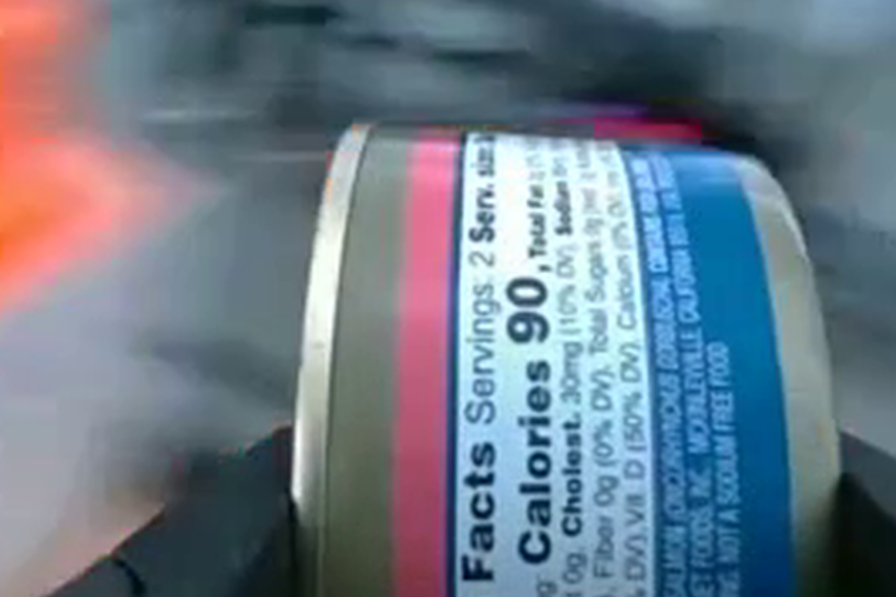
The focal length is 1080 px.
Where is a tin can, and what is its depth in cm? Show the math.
Position in the image: (562, 474)
Opposite edges: (300, 501), (830, 501)
Apparent size = 830 - 300 = 530 px
Real size ≈ 4.2 cm
Depth = focal length × real size / apparent size = 1080 × 4.2 / 530 = 8.6 cm
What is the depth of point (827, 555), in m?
0.09
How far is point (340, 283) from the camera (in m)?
0.09
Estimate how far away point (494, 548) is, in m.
0.08
